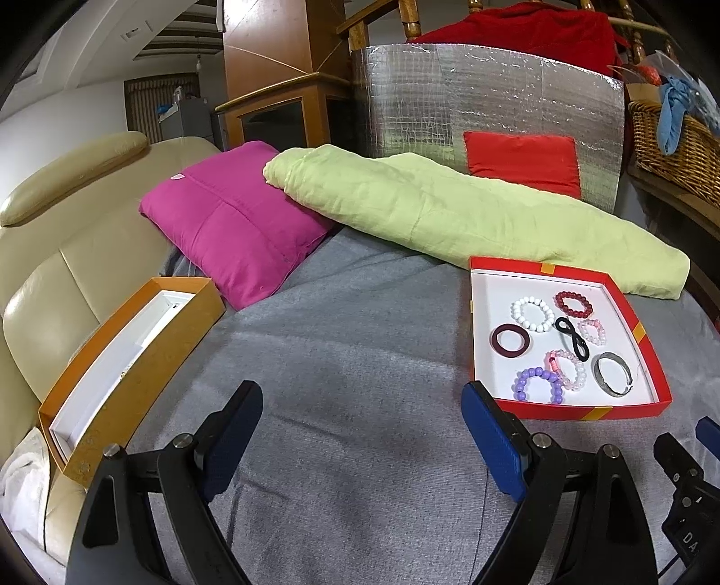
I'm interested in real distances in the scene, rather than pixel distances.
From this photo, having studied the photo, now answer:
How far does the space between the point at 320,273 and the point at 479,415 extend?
0.392 meters

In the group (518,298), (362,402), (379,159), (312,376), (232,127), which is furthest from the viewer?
(232,127)

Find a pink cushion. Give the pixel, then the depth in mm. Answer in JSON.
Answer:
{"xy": [234, 221], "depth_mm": 418}

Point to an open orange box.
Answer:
(122,364)

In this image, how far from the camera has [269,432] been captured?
9.08 inches

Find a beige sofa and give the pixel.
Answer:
[59,252]

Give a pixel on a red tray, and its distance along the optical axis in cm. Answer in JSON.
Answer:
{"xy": [580, 410], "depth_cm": 17.8}

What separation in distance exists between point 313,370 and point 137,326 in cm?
32.7

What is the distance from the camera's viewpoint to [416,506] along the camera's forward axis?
0.549 ft

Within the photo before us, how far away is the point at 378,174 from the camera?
16.83 inches

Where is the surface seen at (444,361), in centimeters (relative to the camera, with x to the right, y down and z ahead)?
(9.0, 5.6, 28.2)

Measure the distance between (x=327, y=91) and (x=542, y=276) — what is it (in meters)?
0.833

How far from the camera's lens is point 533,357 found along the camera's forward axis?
260 mm

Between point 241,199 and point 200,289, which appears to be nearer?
point 200,289

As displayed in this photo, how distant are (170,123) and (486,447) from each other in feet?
15.508

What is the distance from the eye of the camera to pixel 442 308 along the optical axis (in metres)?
0.353

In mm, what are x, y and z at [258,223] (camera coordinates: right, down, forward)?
(-173, -145, 433)

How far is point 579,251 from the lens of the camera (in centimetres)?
36.1

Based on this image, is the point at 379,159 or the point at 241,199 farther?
the point at 379,159

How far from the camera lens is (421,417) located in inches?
9.14

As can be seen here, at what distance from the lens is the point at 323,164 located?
424 mm
